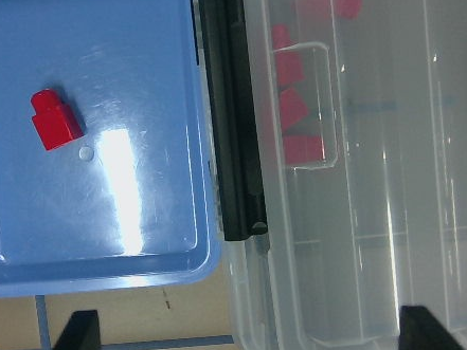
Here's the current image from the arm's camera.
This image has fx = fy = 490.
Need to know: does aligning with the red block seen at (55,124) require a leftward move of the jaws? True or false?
True
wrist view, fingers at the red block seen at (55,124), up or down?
Up
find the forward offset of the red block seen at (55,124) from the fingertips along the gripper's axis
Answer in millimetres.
~326 mm
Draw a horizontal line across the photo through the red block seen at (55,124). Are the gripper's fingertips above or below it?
Below
